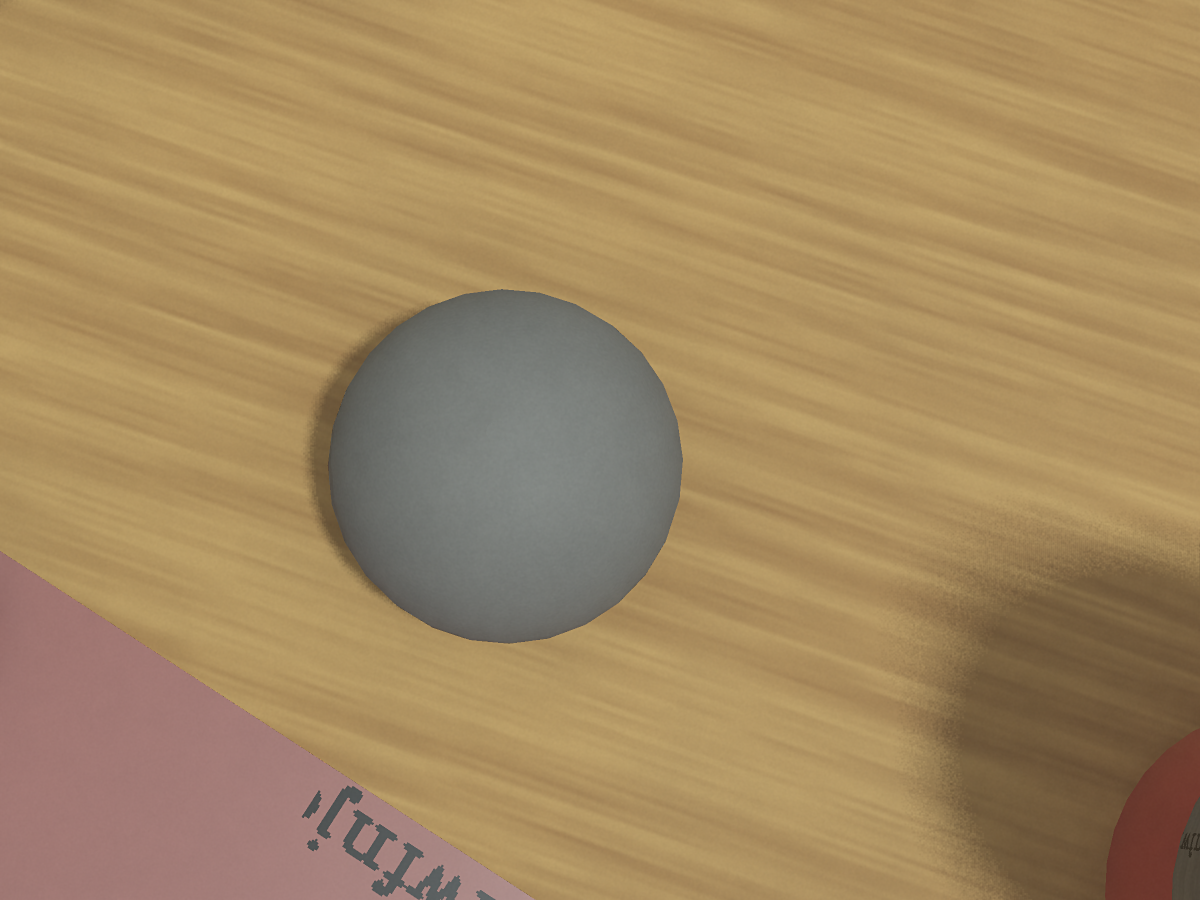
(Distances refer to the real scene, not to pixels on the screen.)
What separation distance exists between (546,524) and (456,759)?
0.076 metres

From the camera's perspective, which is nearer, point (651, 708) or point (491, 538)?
point (491, 538)

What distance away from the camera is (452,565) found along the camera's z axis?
29.3 cm

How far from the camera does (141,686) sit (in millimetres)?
346

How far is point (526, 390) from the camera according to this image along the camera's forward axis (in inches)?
11.44

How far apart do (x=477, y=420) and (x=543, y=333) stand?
0.071 feet

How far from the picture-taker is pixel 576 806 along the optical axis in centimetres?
34.2

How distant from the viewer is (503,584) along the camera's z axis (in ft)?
0.967

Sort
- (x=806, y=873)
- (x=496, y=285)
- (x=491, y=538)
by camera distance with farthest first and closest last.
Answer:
(x=496, y=285) > (x=806, y=873) > (x=491, y=538)

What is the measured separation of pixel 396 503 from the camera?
293mm

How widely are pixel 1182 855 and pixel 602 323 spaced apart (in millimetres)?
140

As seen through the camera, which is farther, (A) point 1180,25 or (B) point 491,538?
(A) point 1180,25

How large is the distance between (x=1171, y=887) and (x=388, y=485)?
0.156 m

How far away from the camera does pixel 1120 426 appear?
0.357 metres

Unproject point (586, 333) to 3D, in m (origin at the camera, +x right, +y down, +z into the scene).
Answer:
(-0.002, -0.021, 0.304)

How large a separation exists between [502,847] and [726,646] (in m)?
0.061

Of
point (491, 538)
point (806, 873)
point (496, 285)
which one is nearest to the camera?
point (491, 538)

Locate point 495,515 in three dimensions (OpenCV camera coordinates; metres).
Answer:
(-0.018, 0.011, 0.289)

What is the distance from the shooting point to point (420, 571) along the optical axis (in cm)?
29.7

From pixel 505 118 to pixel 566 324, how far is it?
0.084 meters

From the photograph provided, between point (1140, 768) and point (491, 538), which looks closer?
point (491, 538)

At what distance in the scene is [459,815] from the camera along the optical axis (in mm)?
342

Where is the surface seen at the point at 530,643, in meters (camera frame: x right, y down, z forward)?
(-0.014, 0.040, 0.348)
